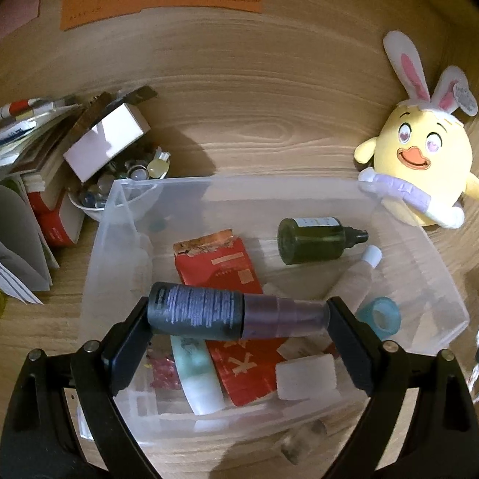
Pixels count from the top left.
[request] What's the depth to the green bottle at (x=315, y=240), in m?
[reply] 0.181 m.
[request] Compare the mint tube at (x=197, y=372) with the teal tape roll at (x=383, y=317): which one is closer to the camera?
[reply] The mint tube.
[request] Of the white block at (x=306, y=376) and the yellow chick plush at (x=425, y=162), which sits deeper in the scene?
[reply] The yellow chick plush.
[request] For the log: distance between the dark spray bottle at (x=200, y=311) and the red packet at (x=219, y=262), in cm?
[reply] 7.6 cm.
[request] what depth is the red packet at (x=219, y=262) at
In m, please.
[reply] 0.168 m.
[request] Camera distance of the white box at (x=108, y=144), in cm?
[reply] 15.2 cm.
